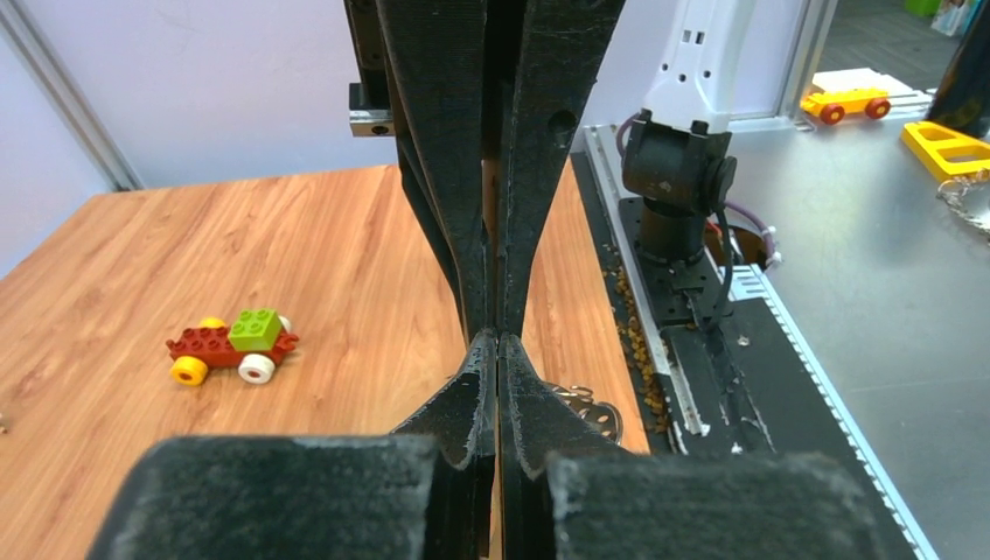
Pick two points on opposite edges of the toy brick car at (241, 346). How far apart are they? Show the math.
Physical size ≈ 11.0 cm
Opposite edges: (170, 349), (294, 345)
Apparent size = √((294 − 170)² + (349 − 345)²) = 124 px
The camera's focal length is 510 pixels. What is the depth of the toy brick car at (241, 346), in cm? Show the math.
Depth = focal length × physical size ÷ apparent size = 510 × 11.0 ÷ 124 = 45.2 cm
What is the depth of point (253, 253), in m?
0.592
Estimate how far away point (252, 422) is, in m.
0.414
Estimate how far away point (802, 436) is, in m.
0.359
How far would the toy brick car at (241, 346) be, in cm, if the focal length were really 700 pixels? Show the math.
Depth = focal length × physical size ÷ apparent size = 700 × 11.0 ÷ 124 = 62.1 cm
